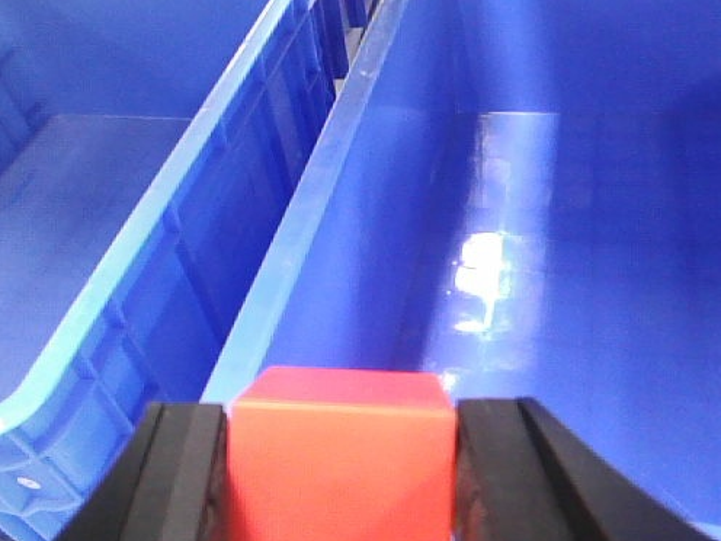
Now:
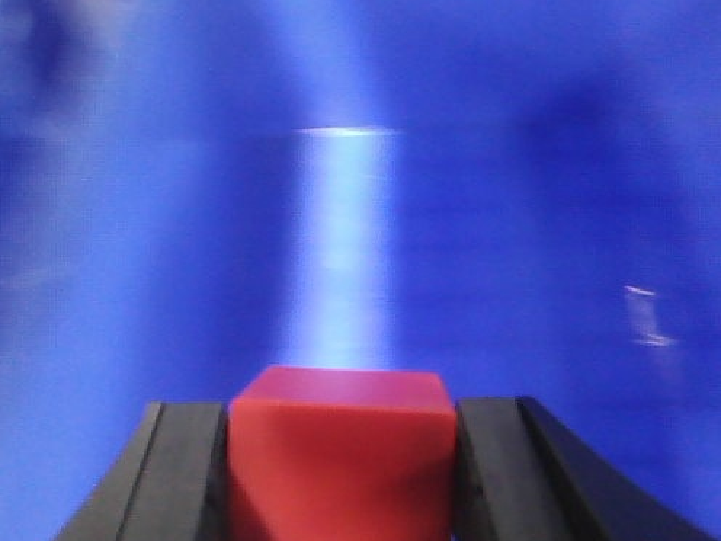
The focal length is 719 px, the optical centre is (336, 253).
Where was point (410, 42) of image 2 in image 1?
[577, 39]
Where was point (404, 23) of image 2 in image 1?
[575, 24]
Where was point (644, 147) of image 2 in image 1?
out of view
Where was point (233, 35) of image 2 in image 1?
[449, 23]
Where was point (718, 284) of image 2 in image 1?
out of view
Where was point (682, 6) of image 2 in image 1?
out of view
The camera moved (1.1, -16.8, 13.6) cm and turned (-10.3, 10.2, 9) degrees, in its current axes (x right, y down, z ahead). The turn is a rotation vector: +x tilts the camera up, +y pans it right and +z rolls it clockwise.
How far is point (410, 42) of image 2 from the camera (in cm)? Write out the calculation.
Same point in image 1: (577, 39)
Lens distortion: small
Without the rotation = (577, 39) rotated by (10.3, -10.2, -9) degrees = (407, -127)
Parallax in y = -127 − 42 = -169 px
Pixels from centre = -127 − 253 = -380 px
Depth = (focal length × move down − pixels from centre × move ahead) / parallax = (719 × (-16.8) − (-380) × 13.6) / (-169) = (-12079.2 − (-5168)) / (-169) = -6911.2 / (-169) = 40.9 cm
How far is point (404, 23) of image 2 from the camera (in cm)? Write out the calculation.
Same point in image 1: (575, 24)
Lens distortion: small
Without the rotation = (575, 24) rotated by (10.3, -10.2, -9) degrees = (403, -143)
Parallax in y = -143 − 23 = -166 px
Pixels from centre = -143 − 253 = -396 px
Depth = (focal length × move down − pixels from centre × move ahead) / parallax = (719 × (-16.8) − (-396) × 13.6) / (-166) = (-12079.2 − (-5385.6)) / (-166) = -6693.6 / (-166) = 40.3 cm
